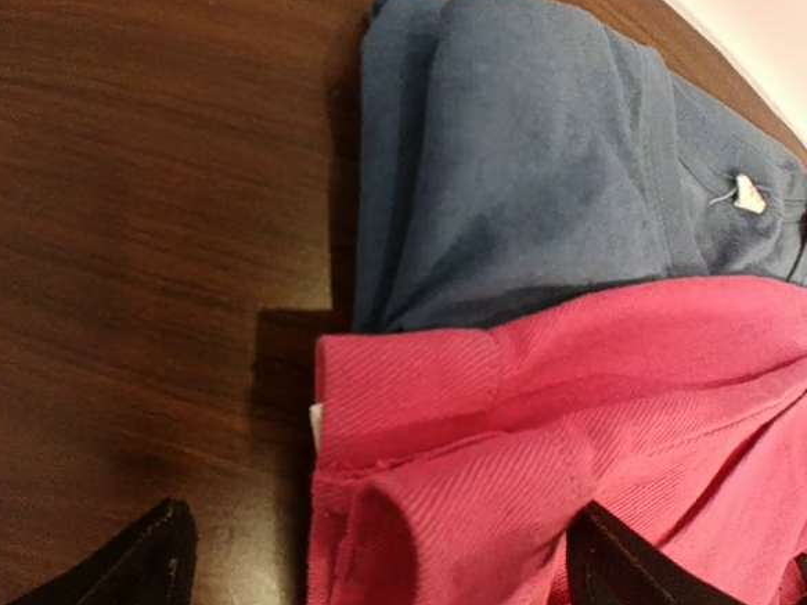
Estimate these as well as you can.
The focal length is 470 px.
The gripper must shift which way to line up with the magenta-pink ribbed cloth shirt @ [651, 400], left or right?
right

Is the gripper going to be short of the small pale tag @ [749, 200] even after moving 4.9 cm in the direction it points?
yep

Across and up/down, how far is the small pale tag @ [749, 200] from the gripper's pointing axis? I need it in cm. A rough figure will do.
right by 16, up by 6

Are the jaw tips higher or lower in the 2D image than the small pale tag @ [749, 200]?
lower

